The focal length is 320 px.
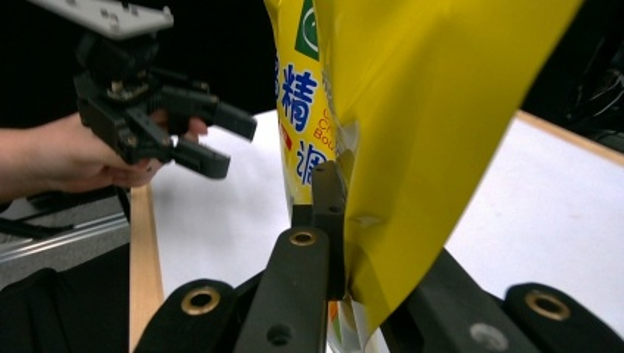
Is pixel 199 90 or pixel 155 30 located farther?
pixel 199 90

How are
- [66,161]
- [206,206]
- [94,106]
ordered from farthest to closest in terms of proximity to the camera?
[206,206], [66,161], [94,106]

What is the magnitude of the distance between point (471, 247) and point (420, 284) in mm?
263

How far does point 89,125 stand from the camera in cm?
23.4

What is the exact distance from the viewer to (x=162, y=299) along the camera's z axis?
26.5 centimetres

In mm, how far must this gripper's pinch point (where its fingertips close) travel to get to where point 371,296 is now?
47

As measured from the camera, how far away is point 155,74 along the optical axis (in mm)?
281

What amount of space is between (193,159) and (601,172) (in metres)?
0.433

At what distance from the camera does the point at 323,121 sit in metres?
0.125

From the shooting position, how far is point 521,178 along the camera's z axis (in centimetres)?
35.8

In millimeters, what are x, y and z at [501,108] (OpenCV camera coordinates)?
(24, -8, 40)

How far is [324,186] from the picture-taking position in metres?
0.101

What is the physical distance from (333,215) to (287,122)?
0.075 m

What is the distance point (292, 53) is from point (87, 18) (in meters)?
0.169

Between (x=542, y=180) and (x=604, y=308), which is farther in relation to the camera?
(x=542, y=180)

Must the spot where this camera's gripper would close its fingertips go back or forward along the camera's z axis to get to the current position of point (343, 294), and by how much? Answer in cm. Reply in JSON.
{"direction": "back", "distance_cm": 2.6}

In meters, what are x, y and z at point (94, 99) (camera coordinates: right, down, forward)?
(-0.154, -0.055, 0.226)

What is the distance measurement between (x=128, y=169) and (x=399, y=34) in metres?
0.291

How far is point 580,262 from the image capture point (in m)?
0.270

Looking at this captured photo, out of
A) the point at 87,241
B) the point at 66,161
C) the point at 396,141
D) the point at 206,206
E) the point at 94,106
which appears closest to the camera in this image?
the point at 396,141

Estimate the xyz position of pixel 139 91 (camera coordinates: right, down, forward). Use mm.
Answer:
(-135, -66, 250)

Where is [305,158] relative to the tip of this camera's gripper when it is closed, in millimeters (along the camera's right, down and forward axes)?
(-12, -15, 33)

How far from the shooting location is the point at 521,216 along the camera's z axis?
314 millimetres

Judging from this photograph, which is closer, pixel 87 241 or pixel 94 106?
pixel 94 106

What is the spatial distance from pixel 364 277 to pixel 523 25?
0.055 m

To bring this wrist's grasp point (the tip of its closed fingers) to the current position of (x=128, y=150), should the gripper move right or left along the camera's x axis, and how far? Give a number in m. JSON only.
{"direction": "left", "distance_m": 0.138}

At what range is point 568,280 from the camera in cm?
25.8
